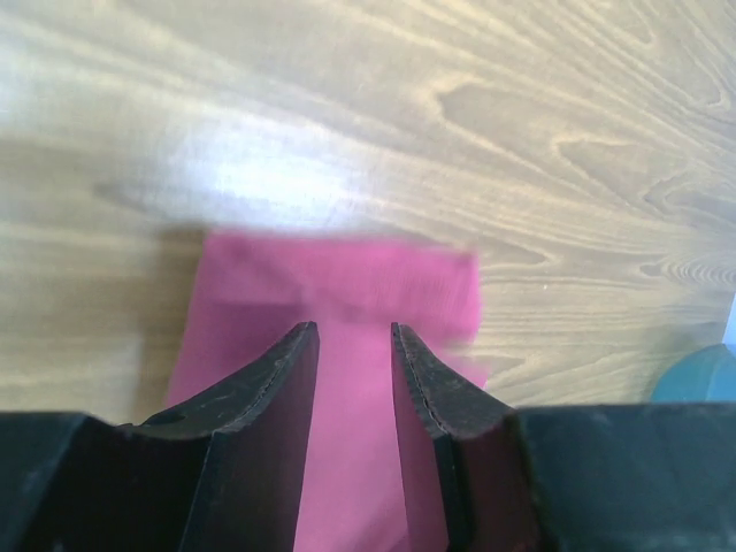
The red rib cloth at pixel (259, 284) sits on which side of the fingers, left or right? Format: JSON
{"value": "left"}
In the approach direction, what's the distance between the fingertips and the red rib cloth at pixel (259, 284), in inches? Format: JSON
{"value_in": 1.2}
